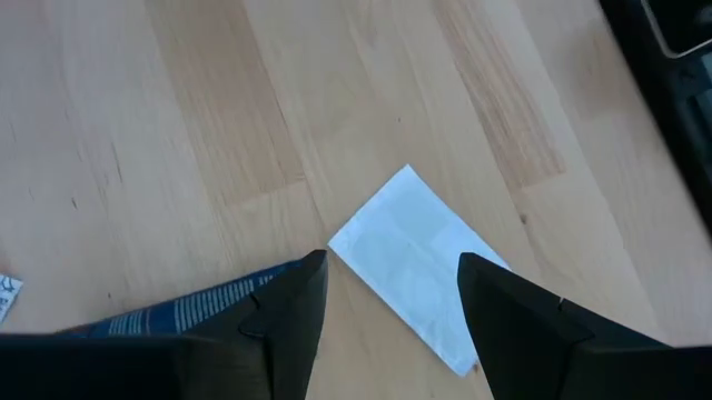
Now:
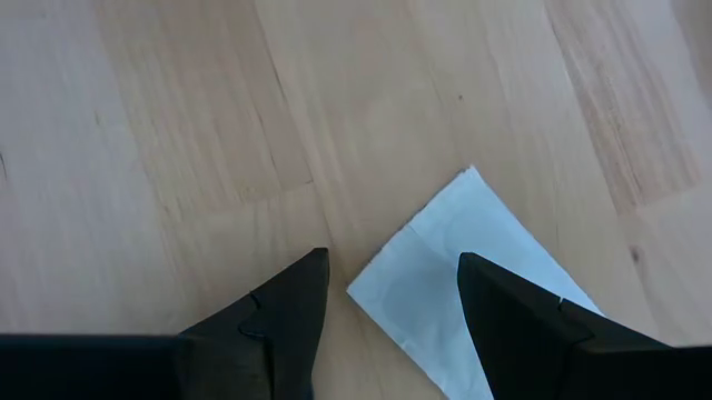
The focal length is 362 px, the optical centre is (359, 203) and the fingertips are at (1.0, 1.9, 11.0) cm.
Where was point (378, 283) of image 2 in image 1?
[349, 240]
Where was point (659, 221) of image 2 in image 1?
[539, 196]
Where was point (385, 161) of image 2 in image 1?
[351, 165]
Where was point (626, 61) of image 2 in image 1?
[510, 94]
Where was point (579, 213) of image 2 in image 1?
[482, 194]
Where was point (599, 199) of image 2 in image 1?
[496, 183]
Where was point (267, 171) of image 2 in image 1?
[276, 172]
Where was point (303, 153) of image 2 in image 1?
[299, 163]
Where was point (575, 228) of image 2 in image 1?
[481, 203]
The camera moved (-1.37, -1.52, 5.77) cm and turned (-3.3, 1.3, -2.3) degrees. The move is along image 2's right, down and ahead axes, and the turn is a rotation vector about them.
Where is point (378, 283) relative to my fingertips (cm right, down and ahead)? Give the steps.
In image 1: (349, 240)
Lens distortion: small
Without the rotation = (349, 240) rotated by (3.3, -1.3, 2.3) degrees = (340, 218)
Shift in y = 218 - 283 = -65 px
Pixels from centre = 218 - 203 = 15 px
Depth = (focal length * move down - pixels from centre * move ahead) / shift = (362 * (-1.52) - 15 * 5.77) / (-65) = (-550.24 - 86.55) / (-65) = -636.79 / (-65) = 9.8 cm
Right of the camera = (x - centre x) * depth / focal length = (378 - 359) * 9.8 / 362 = 0.5 cm
Down from the camera = (y - centre y) * depth / focal length = (283 - 203) * 9.8 / 362 = 2.2 cm
Offset = (right, down, depth) - fingertips = (0.5, 2.2, 9.8) - (1.0, 1.9, 11.0) = (-0.5, 0.3, -1.2) cm
If I closed now, would that point be between the fingertips? yes
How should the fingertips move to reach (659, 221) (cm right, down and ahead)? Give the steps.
In image 1: (539, 196)
Lens distortion: small
Without the rotation = (539, 196) rotated by (3.3, -1.3, 2.3) degrees = (530, 182)
Shift in x = 530 - 659 = -129 px
Pixels from centre = 530 - 359 = 171 px
Depth = (focal length * move right - pixels from centre * move ahead) / shift = (362 * (-1.37) - 171 * 5.77) / (-129) = (-495.94 - 986.67) / (-129) = -1482.61 / (-129) = 11.5 cm
Right of the camera ≈ 9.7 cm
Down from the camera ≈ 0.6 cm
Offset = (right, down, depth) - fingertips = (9.7, 0.6, 11.5) - (1.0, 1.9, 11.0) = (8.7, -1.3, 0.5) cm
If I closed now, would that point be between the fingertips? no
